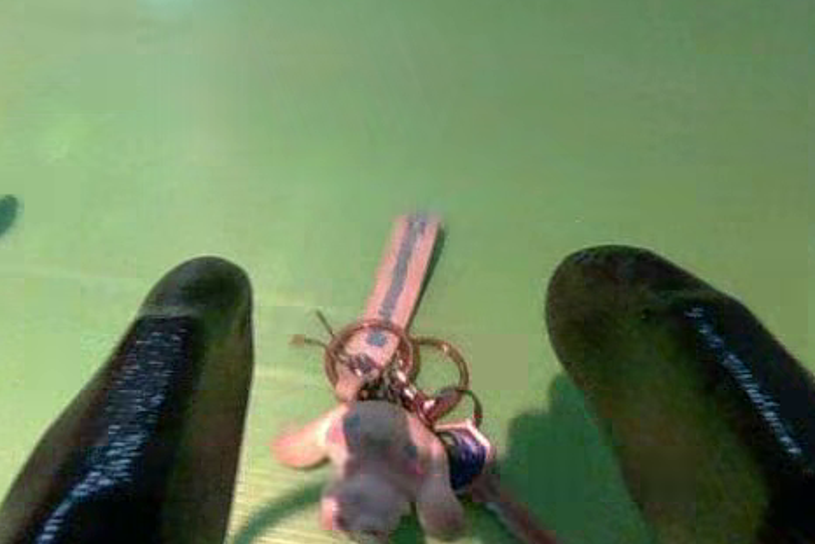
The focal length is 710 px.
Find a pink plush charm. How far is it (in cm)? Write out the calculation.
Location: (385, 455)
Endpoints: (322, 511), (443, 447)
Apparent size = sqrt((443 - 322)^2 + (511 - 447)^2) = 137 px
Actual size ≈ 3.7 cm
Depth = focal length * actual size / apparent size = 710 * 3.7 / 137 = 19.2 cm
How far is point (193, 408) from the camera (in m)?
0.07
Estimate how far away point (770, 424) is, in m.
0.06
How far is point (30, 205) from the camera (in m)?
0.26
